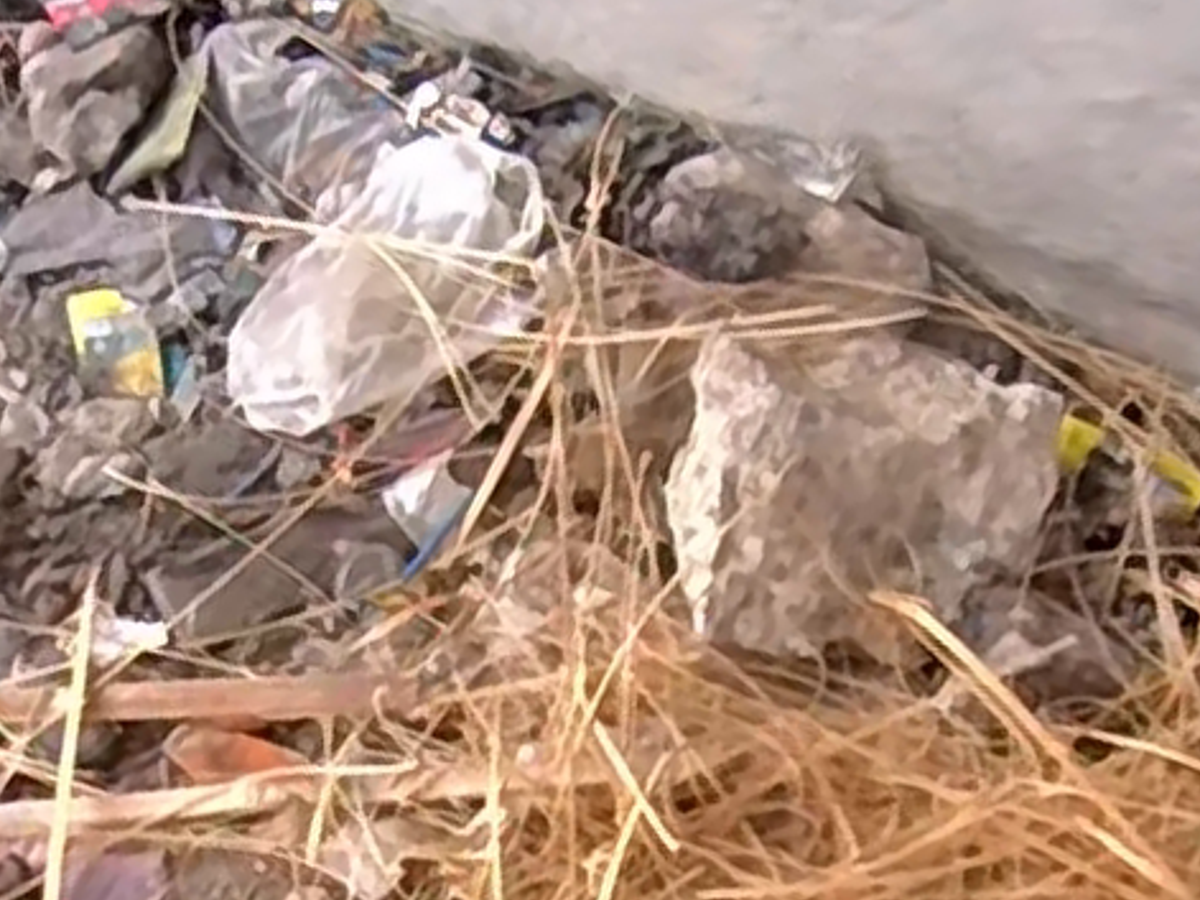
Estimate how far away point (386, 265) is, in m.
1.05
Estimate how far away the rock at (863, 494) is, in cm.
93.7
